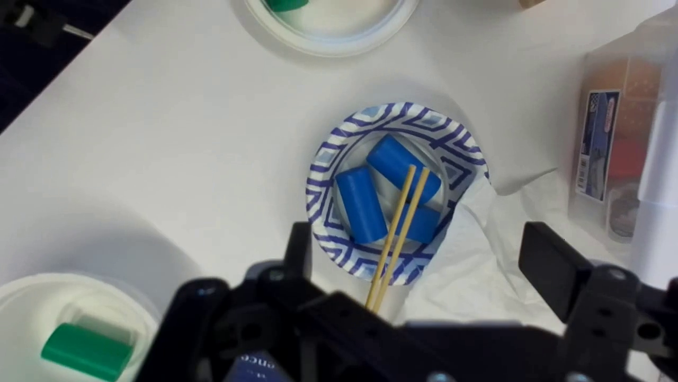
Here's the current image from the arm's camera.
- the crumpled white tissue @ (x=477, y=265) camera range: 34.2cm.
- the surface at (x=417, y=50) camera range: 33.1cm.
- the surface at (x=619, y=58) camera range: 30.1cm.
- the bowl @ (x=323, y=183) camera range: 31.7cm.
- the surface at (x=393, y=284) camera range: 34.7cm.
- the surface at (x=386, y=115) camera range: 30.9cm.
